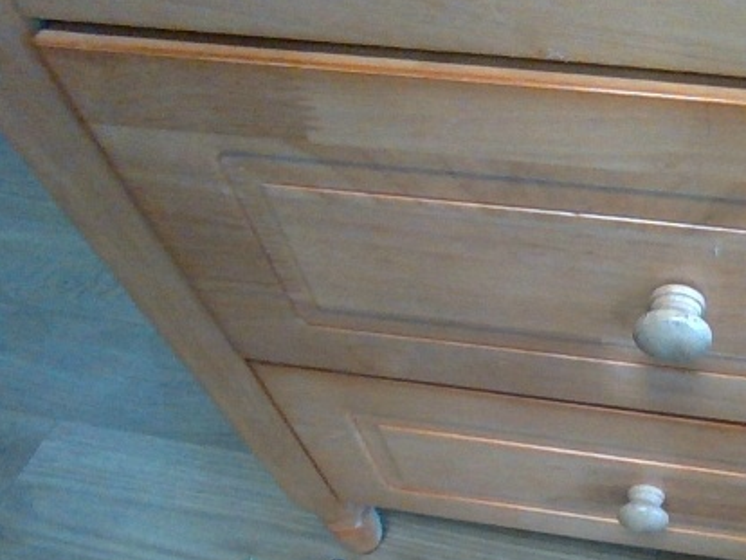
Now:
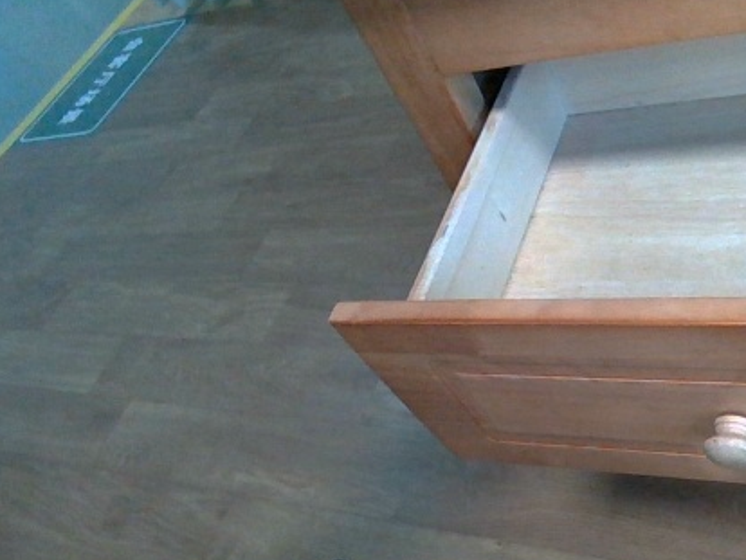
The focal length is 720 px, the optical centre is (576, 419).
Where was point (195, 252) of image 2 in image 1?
out of view
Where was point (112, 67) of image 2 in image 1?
out of view
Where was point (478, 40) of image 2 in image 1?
out of view
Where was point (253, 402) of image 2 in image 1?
out of view
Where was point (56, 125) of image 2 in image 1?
out of view
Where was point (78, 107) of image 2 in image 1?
out of view
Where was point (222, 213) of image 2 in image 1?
out of view
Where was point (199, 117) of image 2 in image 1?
out of view
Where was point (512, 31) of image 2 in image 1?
out of view
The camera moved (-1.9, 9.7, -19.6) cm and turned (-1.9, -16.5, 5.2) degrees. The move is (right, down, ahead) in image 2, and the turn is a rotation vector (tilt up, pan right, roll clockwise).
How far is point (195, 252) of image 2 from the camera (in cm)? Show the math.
Match in image 1: out of view, so can't triangulate
Depth by eye ≈ 114.6 cm
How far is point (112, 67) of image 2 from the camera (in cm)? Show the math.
Match in image 1: out of view, so can't triangulate
Depth by eye ≈ 166.7 cm
